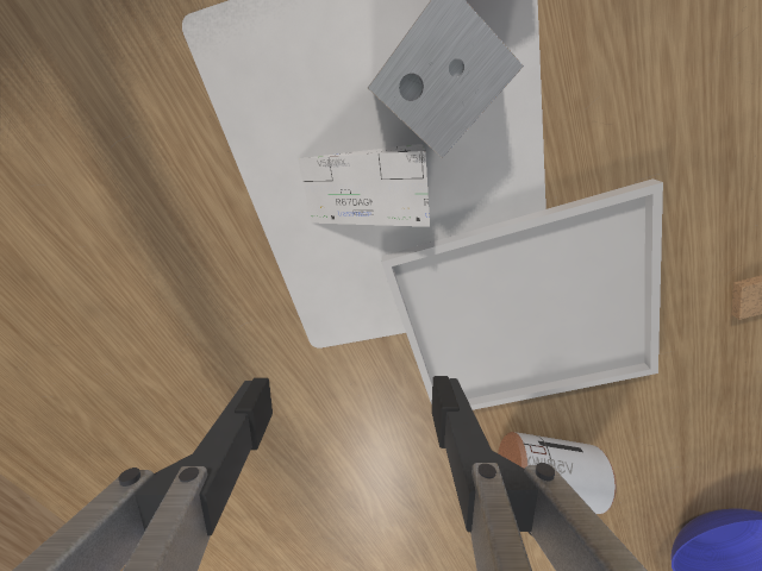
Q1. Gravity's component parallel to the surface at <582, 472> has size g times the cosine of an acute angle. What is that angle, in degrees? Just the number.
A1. 34

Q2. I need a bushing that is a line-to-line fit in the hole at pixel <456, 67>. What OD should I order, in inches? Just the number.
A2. 0.4

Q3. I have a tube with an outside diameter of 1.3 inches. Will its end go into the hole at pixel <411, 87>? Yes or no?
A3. no

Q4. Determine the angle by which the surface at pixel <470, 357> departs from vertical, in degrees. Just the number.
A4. 90

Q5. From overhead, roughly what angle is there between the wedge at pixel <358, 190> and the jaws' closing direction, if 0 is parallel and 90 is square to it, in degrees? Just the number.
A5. 7

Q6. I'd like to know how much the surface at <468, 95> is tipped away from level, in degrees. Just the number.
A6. 0

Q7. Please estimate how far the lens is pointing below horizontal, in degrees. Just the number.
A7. 62

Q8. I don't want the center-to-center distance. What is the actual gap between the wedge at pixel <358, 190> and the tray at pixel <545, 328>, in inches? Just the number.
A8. 1.2

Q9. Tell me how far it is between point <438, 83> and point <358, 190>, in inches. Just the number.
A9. 4.0

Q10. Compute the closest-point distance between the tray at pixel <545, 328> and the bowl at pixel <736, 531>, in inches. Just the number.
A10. 10.6

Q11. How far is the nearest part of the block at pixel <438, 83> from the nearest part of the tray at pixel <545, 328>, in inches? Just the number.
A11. 3.2

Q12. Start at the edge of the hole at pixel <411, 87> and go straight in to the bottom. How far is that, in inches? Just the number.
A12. 0.7

